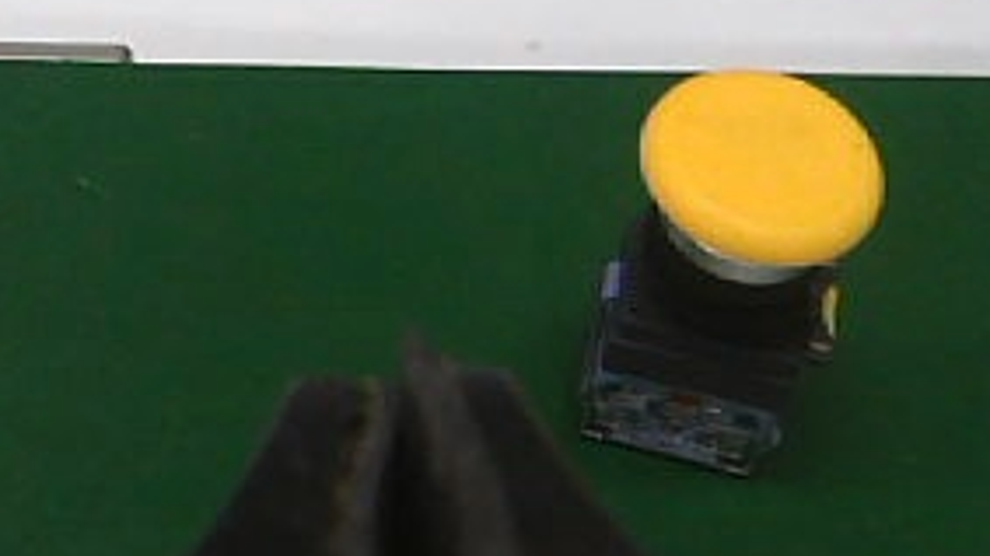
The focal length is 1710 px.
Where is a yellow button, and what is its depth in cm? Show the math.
Position in the image: (760, 169)
Opposite edges: (643, 157), (883, 181)
Apparent span = sqrt((883 - 643)**2 + (181 - 157)**2) = 241 px
True span ~ 3.7 cm
Distance = focal length * true span / apparent span = 1710 * 3.7 / 241 = 26.3 cm
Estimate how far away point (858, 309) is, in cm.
34.4
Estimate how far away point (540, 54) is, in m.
0.477
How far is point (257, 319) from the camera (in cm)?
33.2
